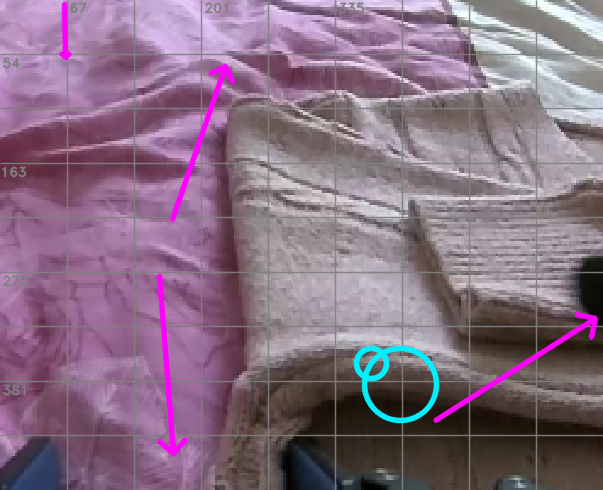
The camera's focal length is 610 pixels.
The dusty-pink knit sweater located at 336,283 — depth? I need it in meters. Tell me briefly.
Roughly 0.200 metres.
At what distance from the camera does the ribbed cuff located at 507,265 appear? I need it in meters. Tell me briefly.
Close to 0.207 metres.
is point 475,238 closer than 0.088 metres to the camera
nope
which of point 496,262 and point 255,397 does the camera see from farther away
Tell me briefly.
Probably point 496,262.
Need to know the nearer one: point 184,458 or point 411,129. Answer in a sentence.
The closer one is point 184,458.
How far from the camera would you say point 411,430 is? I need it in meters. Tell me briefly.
Roughly 0.170 metres.
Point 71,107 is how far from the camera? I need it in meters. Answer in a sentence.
The depth is 0.311 metres.
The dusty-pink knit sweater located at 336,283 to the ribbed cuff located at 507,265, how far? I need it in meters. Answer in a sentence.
I get 0.062 metres.
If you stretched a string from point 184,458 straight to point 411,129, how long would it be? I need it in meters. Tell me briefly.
Looks like 0.216 metres.
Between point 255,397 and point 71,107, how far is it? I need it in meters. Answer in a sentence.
My estimate is 0.221 metres.
